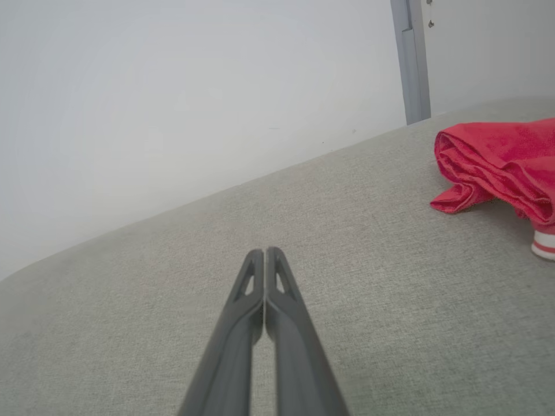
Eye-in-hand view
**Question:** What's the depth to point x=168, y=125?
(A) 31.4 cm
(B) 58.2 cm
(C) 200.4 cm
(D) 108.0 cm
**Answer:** B

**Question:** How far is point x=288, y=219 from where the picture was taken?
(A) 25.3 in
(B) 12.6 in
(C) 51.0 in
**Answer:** B

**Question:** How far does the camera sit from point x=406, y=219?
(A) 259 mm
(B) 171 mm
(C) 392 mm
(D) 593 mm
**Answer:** A

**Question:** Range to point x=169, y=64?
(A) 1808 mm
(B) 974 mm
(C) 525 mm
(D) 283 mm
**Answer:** C

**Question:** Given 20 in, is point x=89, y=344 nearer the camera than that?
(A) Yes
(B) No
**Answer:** A

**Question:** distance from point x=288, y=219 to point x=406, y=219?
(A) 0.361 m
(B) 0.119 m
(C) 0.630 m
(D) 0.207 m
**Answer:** B

